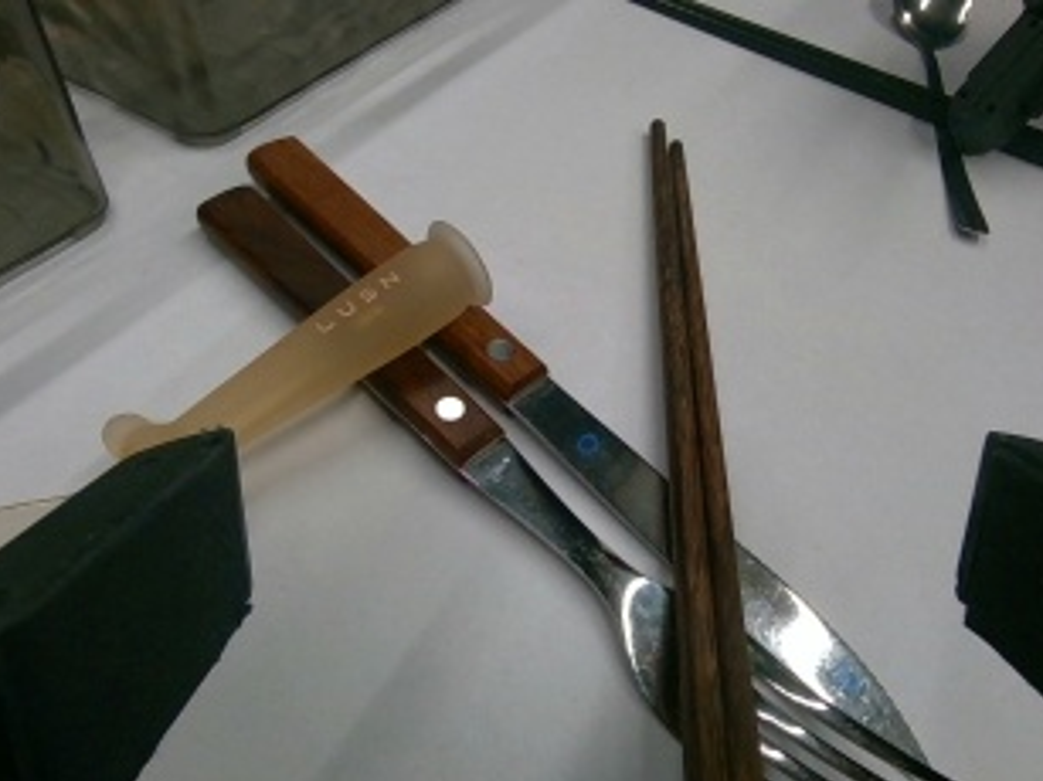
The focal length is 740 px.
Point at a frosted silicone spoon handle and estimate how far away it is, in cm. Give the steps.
Position in the image: (412, 297)
Edge pixels: (283, 336), (322, 400)
Apparent size = √((322 − 283)² + (400 − 336)²) = 75 px
True size ≈ 1.4 cm
Distance = focal length × true size / apparent size = 740 × 1.4 / 75 = 13.8 cm
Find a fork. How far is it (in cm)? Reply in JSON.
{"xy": [834, 772], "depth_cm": 12.5}
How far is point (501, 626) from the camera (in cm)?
13.5
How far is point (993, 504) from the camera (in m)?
0.078
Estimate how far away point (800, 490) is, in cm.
16.2
